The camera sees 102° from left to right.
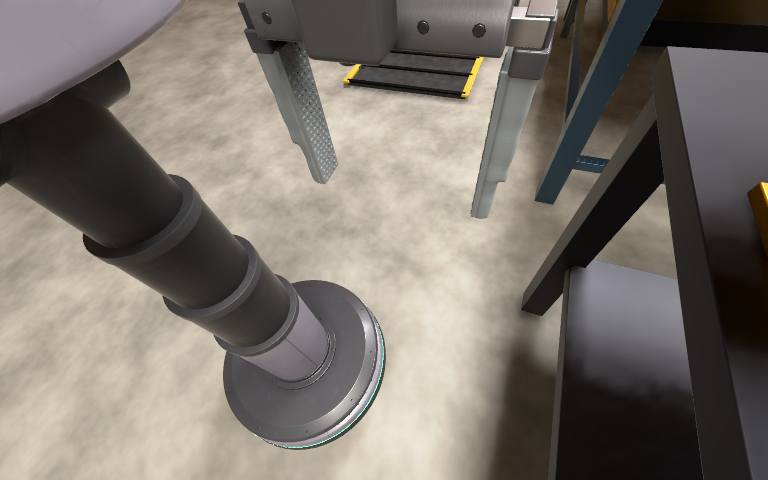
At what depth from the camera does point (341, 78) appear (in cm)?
207.1

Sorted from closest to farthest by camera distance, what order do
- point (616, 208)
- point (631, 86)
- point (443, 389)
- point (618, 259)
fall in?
point (616, 208) → point (443, 389) → point (618, 259) → point (631, 86)

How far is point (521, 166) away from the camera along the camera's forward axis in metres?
1.470

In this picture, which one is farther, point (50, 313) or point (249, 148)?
point (249, 148)

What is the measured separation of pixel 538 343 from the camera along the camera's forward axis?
102.0 centimetres

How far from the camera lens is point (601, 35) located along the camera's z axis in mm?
2064

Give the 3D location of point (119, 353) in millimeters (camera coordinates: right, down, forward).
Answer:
(-965, 414, 1138)

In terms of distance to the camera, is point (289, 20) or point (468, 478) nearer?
point (289, 20)

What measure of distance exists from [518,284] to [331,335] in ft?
2.340

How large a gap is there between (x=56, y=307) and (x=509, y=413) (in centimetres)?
176.0

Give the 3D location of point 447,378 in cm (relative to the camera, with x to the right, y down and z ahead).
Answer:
(20.1, 43.8, 98.7)

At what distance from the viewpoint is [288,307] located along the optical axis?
585 mm

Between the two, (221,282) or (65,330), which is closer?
(221,282)

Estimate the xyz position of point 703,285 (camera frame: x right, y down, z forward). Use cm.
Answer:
(27.2, 3.9, 26.6)

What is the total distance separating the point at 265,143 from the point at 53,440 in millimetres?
1458

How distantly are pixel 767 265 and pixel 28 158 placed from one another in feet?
1.941

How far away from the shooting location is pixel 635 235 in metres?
1.208

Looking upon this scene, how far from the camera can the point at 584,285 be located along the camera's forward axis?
763 mm

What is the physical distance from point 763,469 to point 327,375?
2.343 ft

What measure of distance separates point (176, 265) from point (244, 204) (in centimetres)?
124.1

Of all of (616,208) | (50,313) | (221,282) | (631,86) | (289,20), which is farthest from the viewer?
(631,86)

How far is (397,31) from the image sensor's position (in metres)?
0.119

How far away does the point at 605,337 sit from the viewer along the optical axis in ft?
2.269
